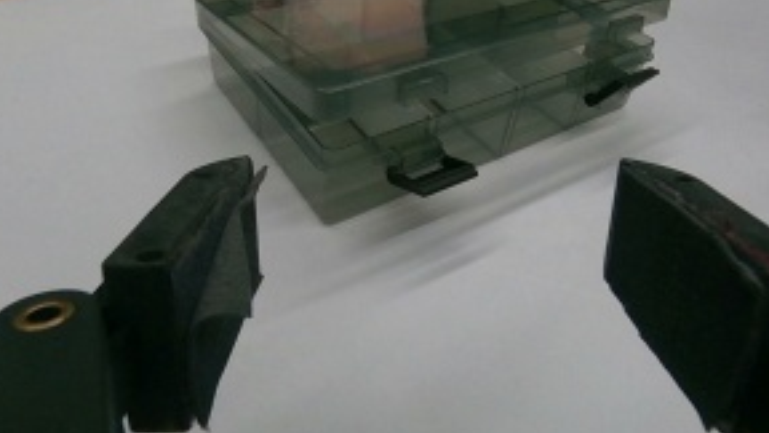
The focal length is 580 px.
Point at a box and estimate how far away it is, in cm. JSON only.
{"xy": [369, 94], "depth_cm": 21.0}
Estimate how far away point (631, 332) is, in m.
0.212
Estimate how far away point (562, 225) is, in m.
0.251
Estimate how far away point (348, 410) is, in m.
0.181
